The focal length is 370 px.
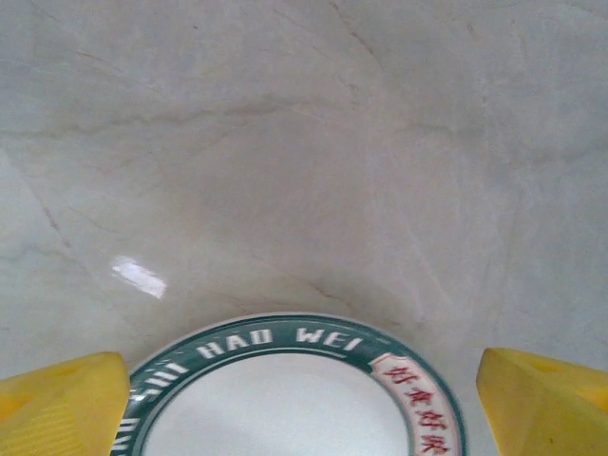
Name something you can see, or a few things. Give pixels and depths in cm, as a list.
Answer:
- beige countertop (284, 142): 14.9 cm
- teal-rimmed plate (284, 380): 17.5 cm

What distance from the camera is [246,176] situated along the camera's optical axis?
0.494 feet

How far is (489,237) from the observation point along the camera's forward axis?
0.17m

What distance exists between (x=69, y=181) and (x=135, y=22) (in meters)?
0.06

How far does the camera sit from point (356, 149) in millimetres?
152

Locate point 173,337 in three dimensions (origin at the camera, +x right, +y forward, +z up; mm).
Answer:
(-56, 166, -48)

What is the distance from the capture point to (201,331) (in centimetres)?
14.8

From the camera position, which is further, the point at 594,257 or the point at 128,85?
the point at 594,257

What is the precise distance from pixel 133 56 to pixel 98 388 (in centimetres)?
11.3

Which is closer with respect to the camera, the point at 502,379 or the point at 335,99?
the point at 502,379

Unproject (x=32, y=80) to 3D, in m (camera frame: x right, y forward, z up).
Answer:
(-0.096, 0.133, 0.054)

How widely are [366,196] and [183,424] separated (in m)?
0.14

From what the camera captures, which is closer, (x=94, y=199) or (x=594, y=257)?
(x=94, y=199)

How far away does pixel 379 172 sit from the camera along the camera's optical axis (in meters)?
0.16

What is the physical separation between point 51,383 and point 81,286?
92mm

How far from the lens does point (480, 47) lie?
147mm

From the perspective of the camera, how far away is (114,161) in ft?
0.47

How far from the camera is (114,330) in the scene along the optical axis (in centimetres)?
16.2
